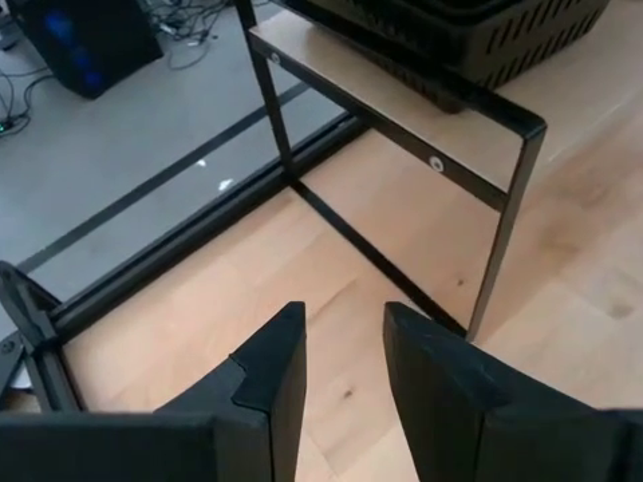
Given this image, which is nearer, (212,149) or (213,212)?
(213,212)

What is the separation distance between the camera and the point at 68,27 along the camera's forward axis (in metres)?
1.91

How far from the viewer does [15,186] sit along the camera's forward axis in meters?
1.87

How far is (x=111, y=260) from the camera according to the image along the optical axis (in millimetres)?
1519

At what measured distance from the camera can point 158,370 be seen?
1.020 feet

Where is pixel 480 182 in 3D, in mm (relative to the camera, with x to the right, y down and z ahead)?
(64, -24, 178)

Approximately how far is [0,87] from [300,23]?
2825 millimetres

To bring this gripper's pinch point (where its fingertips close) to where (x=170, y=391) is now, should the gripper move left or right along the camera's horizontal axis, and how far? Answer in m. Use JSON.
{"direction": "left", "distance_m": 0.112}

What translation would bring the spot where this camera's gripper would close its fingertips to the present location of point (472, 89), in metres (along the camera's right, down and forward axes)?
(0.048, -0.075, 0.048)

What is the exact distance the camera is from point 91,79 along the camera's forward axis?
82.53 inches

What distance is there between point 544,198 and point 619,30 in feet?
0.49

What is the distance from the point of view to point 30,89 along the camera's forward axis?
2.31m

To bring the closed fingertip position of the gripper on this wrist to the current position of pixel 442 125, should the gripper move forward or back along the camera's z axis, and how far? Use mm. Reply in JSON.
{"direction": "forward", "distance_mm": 87}

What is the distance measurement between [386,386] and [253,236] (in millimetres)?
166

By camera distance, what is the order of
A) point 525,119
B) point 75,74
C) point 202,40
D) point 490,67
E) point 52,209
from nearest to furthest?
1. point 525,119
2. point 490,67
3. point 52,209
4. point 75,74
5. point 202,40

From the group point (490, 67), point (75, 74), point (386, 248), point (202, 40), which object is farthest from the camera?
point (202, 40)

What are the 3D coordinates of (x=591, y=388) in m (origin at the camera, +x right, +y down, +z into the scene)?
(0.160, 0.088, 0.260)

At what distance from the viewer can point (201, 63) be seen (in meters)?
2.15

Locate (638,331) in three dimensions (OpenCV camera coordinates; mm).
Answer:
(199, 57, 276)

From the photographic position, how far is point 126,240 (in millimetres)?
1562

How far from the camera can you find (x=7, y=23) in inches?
87.23

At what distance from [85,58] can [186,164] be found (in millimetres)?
857

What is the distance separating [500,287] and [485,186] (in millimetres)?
152

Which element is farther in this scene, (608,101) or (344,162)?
(344,162)

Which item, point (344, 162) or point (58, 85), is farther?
point (58, 85)

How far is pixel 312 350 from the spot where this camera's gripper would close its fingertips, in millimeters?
200

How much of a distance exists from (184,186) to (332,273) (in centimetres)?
145.8
